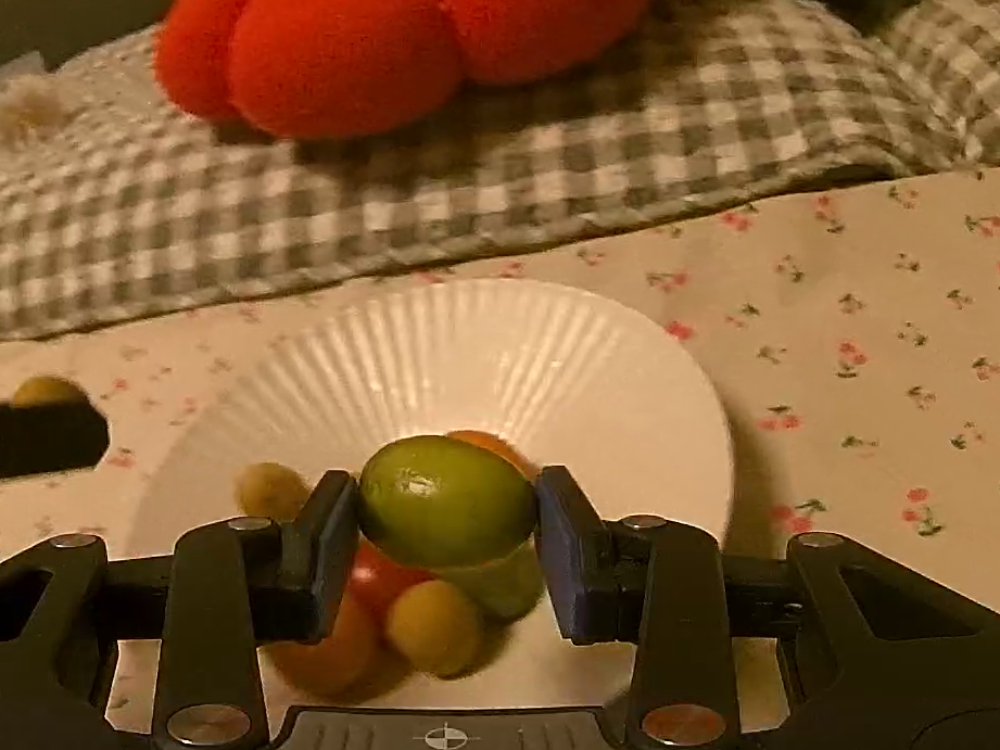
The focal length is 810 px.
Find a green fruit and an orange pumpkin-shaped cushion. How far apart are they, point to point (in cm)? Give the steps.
Green fruit: at (438, 500), depth ≈ 12.9 cm
Orange pumpkin-shaped cushion: at (353, 15), depth ≈ 38.9 cm
Gap in the image plane ≈ 18.0 cm
Depth gap = 38.9 - 12.9 = 26.0 cm
Total distance = √(gap in the image plane² + depth gap²) = √(18.0² + 26.0²) = 31.6 cm
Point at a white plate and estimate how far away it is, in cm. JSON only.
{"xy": [589, 388], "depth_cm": 29.0}
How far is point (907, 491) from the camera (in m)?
0.237
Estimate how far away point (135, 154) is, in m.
0.517
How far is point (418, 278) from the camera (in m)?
0.414
